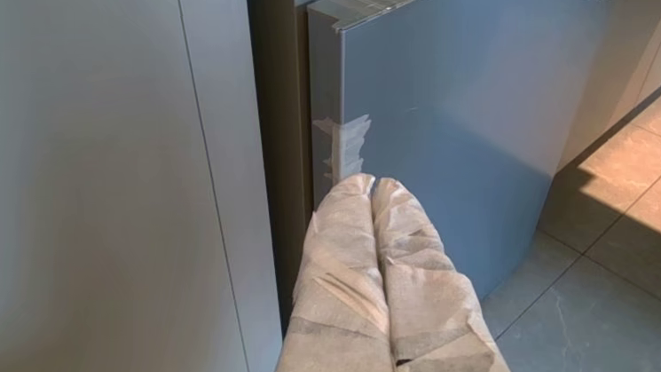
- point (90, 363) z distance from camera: 571 millimetres
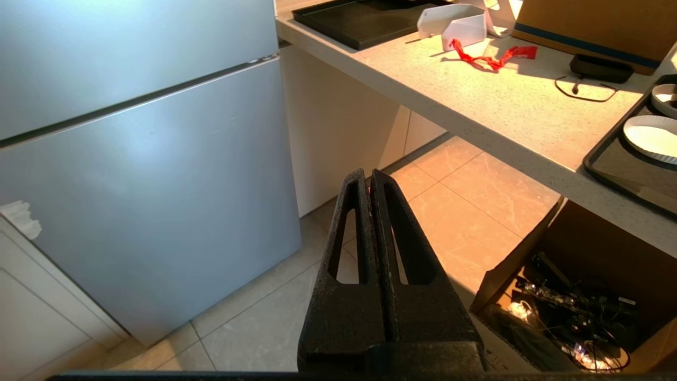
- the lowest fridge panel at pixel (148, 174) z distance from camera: 749 millimetres
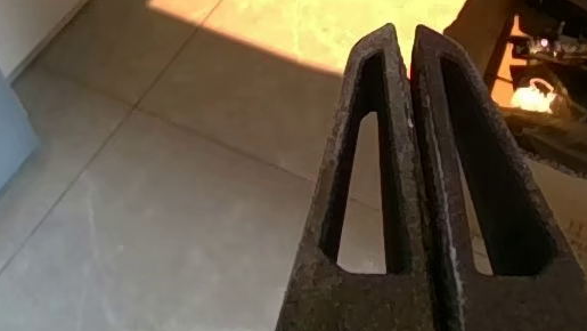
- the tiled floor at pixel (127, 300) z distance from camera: 1082 millimetres
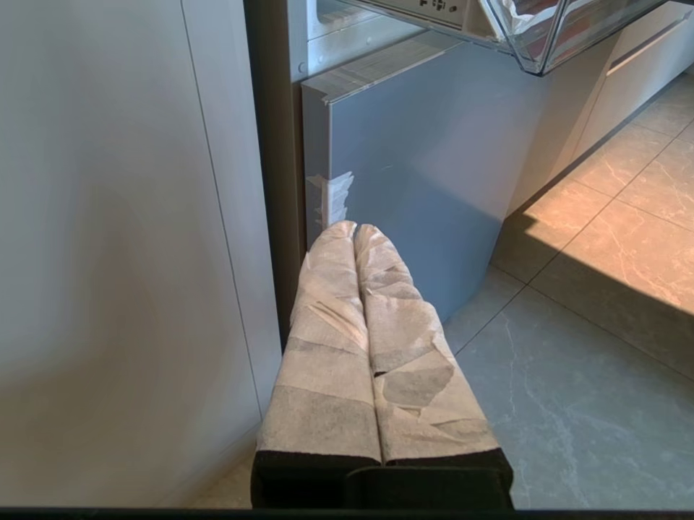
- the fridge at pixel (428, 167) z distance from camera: 718 millimetres
